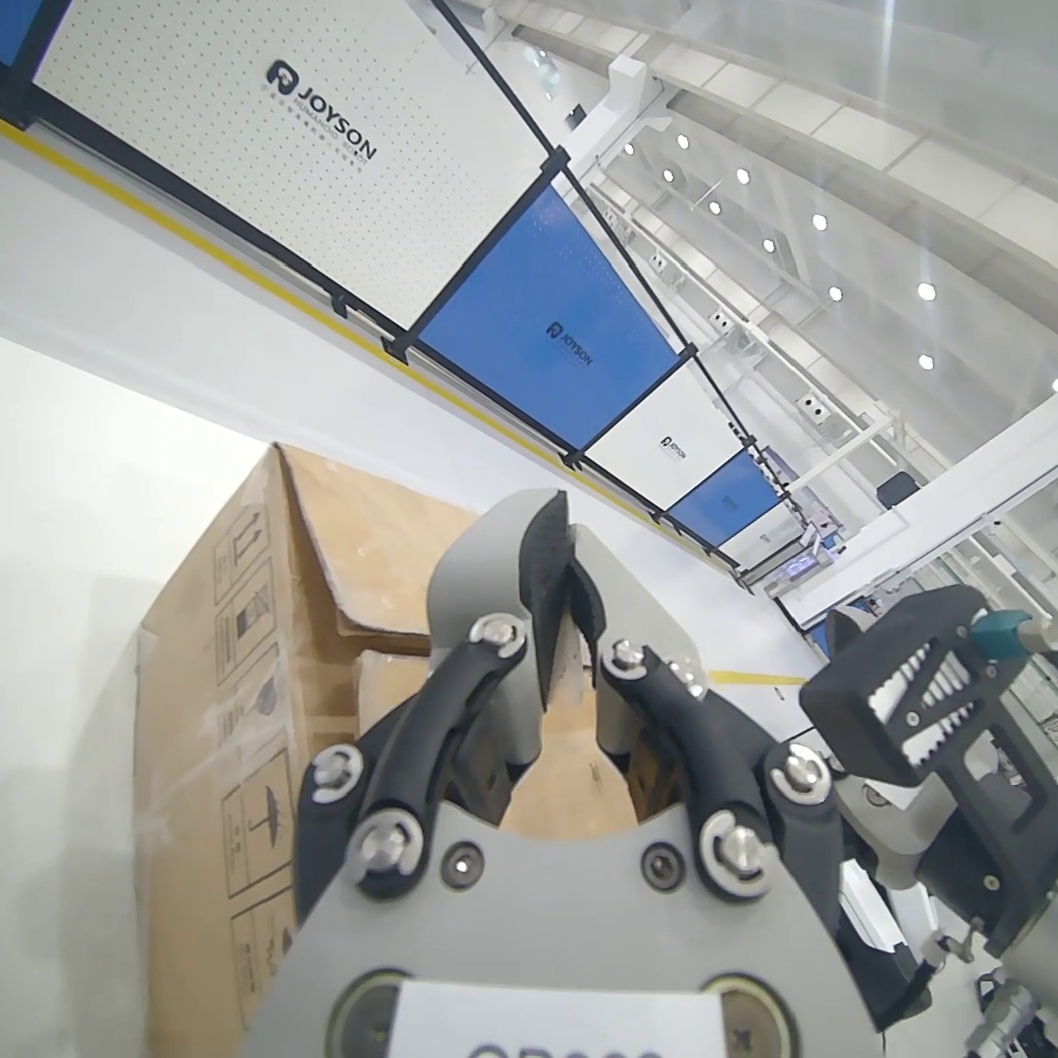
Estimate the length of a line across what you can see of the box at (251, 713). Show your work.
True size ~ 22.0 cm
Endpoints: (143, 928), (372, 476)
Apparent size = sqrt((372 - 143)**2 + (928 - 476)**2) = 507 px
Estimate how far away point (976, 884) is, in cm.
16.2
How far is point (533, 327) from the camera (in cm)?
250.5
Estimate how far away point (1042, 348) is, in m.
5.714
